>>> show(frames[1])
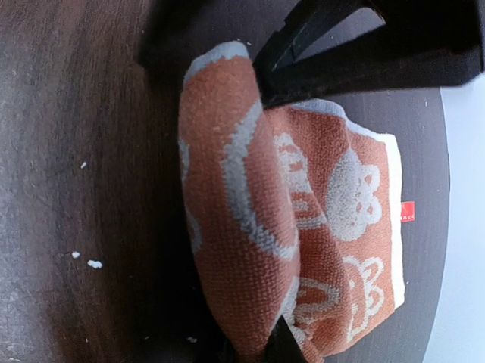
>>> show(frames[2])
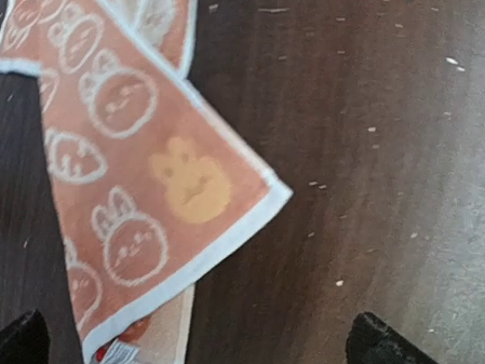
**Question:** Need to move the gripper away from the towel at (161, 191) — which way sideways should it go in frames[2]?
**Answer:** Right.

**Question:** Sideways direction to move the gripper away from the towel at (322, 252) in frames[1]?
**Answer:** Left.

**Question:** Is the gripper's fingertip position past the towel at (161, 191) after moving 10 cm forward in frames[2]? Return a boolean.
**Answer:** False

